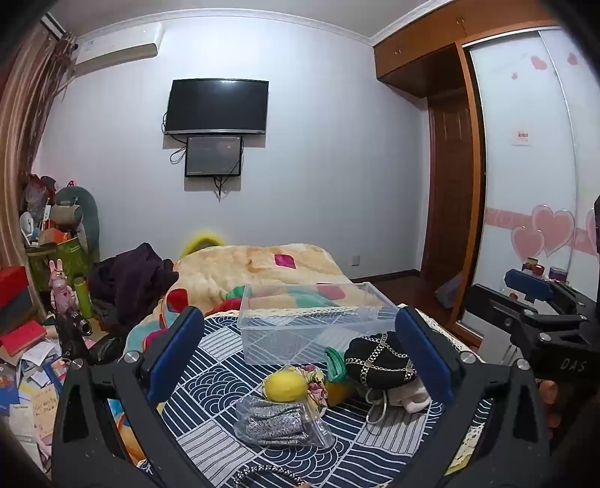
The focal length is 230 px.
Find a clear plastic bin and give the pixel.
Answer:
(315, 323)

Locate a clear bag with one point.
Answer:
[278, 422]

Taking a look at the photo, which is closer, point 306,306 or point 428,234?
point 306,306

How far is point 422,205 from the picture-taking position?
7.404 ft

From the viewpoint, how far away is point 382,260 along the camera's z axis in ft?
7.294

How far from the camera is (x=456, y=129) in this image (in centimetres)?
166.9

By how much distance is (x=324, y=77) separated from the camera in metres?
1.605

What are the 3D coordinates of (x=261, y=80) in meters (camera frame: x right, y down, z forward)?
(-0.287, -1.205, 1.390)

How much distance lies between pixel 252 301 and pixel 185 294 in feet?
1.186

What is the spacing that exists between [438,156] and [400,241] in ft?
3.301

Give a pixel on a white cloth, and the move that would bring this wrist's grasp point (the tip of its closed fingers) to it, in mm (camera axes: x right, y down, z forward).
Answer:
(411, 400), offset (130, 150, 72)

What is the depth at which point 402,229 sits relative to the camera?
7.339 ft

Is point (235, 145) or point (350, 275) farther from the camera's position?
point (350, 275)

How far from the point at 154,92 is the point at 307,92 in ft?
4.001

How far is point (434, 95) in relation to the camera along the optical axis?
5.953 ft

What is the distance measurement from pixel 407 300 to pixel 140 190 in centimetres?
233.2

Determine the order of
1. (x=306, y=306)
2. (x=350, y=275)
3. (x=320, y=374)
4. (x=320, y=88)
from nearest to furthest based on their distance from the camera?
(x=320, y=374) < (x=306, y=306) < (x=320, y=88) < (x=350, y=275)

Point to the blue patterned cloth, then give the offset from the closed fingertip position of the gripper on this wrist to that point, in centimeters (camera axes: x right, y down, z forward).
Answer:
(210, 432), offset (-10.1, 17.7, 4.8)

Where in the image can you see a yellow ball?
(285, 387)

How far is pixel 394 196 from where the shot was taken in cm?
210.5

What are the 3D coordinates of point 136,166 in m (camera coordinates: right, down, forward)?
(-1.181, -0.547, 1.285)

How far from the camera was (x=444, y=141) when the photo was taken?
1.855 meters
